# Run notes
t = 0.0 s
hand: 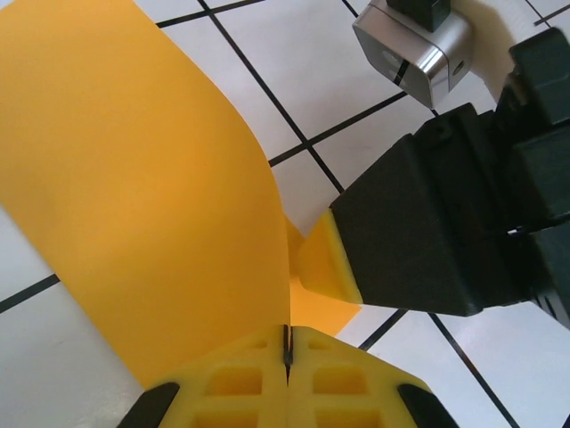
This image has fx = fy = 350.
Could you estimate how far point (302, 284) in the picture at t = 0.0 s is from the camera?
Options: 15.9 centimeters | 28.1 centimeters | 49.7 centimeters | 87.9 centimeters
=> 15.9 centimeters
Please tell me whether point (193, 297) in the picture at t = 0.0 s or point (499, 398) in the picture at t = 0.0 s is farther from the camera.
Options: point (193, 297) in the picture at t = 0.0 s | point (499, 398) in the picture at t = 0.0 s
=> point (499, 398) in the picture at t = 0.0 s
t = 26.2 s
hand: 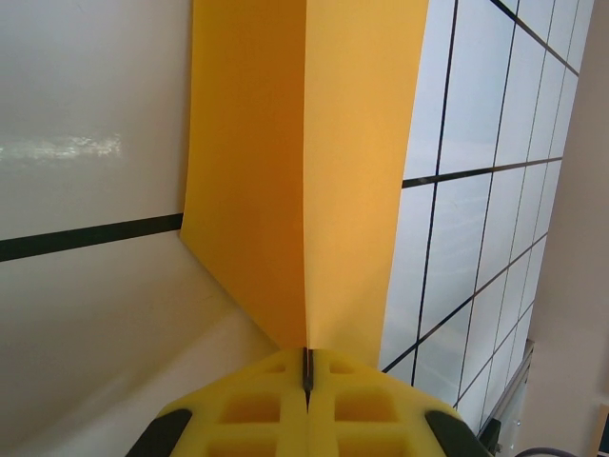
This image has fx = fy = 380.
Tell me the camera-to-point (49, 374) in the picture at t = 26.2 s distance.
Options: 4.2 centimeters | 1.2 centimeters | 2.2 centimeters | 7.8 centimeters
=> 7.8 centimeters
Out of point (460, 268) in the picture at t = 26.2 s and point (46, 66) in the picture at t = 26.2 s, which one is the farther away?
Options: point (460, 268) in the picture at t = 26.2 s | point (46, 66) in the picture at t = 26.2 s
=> point (460, 268) in the picture at t = 26.2 s
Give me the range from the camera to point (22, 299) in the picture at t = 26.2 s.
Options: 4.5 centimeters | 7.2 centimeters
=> 7.2 centimeters
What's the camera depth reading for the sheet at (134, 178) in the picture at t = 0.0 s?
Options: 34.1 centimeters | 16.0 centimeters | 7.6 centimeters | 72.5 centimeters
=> 16.0 centimeters
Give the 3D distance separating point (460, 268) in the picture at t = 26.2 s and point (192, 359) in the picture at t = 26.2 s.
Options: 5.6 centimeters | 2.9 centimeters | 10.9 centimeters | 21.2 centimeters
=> 21.2 centimeters
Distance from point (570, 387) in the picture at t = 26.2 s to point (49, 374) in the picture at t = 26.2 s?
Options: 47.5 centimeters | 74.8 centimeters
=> 74.8 centimeters
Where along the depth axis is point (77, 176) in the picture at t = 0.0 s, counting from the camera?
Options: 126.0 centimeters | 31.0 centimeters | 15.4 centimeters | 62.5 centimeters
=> 15.4 centimeters
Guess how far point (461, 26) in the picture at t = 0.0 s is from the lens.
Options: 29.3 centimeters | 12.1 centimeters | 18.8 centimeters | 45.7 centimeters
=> 12.1 centimeters
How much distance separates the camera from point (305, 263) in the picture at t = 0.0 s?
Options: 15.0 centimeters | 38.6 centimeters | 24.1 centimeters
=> 15.0 centimeters
